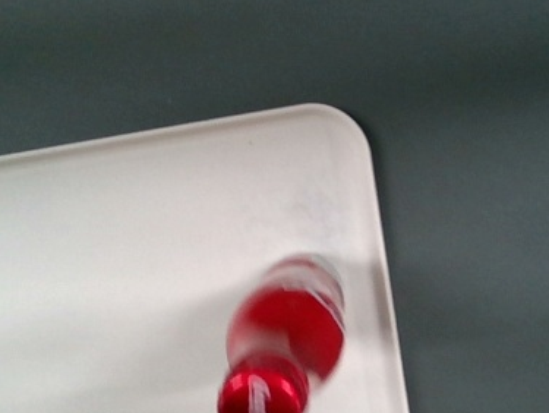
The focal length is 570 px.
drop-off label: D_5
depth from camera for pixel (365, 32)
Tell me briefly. Along the camera's viewing axis, pixel (365, 32) is 13.4in out.
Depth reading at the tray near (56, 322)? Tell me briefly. The camera is separated from the tray near (56, 322) by 14.3in.
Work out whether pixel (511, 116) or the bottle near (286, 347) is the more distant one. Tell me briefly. As for pixel (511, 116) and the bottle near (286, 347), the farther away is pixel (511, 116).
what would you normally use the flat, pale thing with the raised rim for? it's normally used for carrying or holding things.
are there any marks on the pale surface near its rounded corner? yes, there's a faint greyish smudge on it.
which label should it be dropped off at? D_5
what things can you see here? a red-capped bottle, a pale tray, a dark grey surface
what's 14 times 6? 84
